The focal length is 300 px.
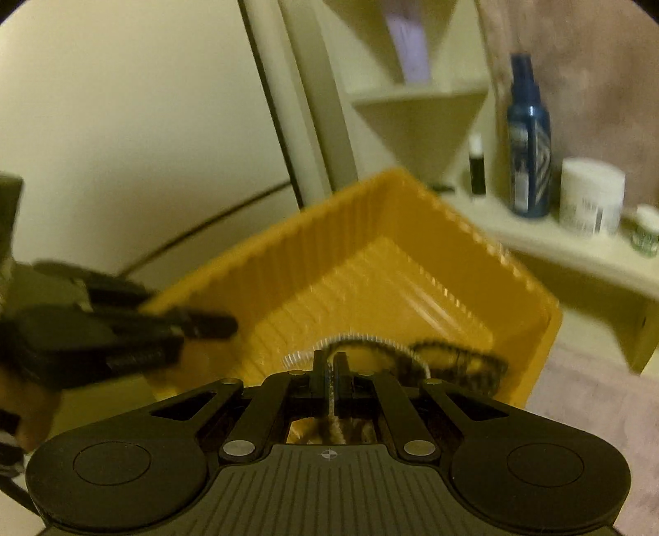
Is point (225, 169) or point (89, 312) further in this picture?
point (225, 169)

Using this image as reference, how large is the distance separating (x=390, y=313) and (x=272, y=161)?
0.337m

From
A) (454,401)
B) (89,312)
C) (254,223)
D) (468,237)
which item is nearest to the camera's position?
(454,401)

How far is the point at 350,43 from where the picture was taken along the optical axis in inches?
9.93

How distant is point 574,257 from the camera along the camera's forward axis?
18.5 cm

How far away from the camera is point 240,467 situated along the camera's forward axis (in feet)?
0.161

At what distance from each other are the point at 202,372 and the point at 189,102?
37.1 centimetres

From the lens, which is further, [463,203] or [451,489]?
[463,203]

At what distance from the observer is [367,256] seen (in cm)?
28.5

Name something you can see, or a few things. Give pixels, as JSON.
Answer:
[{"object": "pale beaded strand", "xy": [331, 396]}]

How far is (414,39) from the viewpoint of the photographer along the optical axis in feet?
0.699

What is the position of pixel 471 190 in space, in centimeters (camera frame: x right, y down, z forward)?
(15.9, -10.3, 30.6)

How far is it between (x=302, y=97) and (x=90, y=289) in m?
0.394

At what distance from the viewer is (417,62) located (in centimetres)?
22.7

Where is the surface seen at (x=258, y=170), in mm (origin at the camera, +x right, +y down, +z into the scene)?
(-111, -177, 456)

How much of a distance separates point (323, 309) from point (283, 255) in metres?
0.058

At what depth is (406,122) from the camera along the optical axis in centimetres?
33.1

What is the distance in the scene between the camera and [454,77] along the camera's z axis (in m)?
0.254
